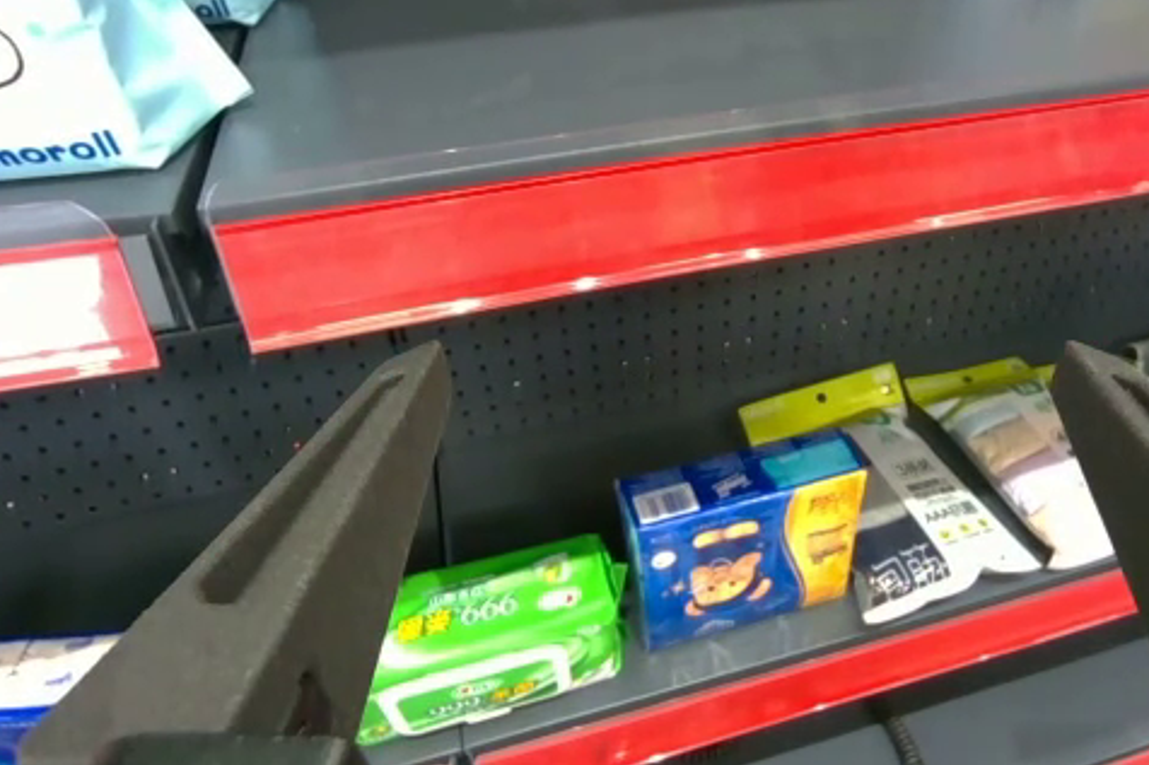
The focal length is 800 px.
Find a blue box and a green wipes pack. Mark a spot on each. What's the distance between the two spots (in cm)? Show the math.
Blue box: pixel (737, 520), depth ≈ 50.7 cm
Green wipes pack: pixel (500, 631), depth ≈ 48.8 cm
Gap in the image plane ≈ 16.0 cm
Depth gap = 50.7 - 48.8 = 1.9 cm
Total distance = √(gap in the image plane² + depth gap²) = √(16.0² + 1.9²) = 16.1 cm
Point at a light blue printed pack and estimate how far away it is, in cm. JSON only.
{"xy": [83, 73], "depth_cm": 23.7}
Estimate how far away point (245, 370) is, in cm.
57.5
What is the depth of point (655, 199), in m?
0.266
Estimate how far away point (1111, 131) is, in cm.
30.7
